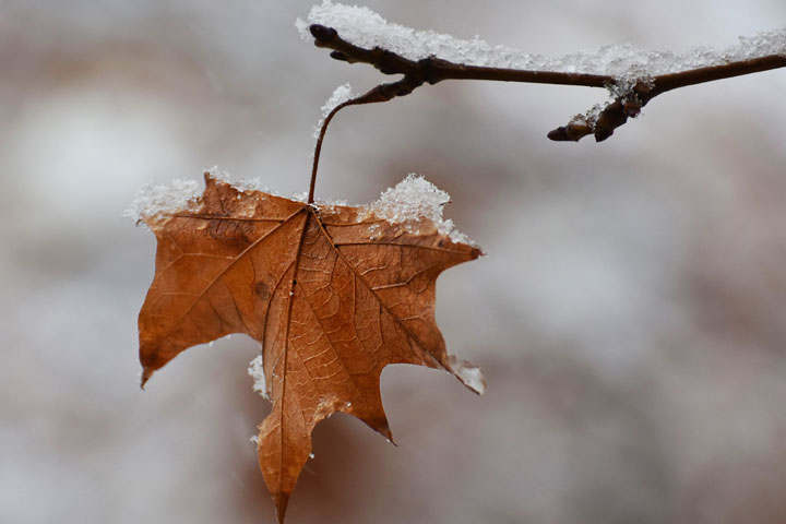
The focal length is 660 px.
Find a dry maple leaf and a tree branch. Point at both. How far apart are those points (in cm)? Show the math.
Dry maple leaf: pixel (302, 304), depth ≈ 16.4 cm
Tree branch: pixel (564, 132), depth ≈ 14.2 cm
Difference across the image ≈ 7.1 cm
Depth difference = 16.4 - 14.2 = 2.2 cm
Total distance = √(difference across the image² + depth difference²) = √(7.1² + 2.2²) = 7.4 cm
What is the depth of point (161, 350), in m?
0.17
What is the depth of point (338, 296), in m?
0.16
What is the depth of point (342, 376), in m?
0.17
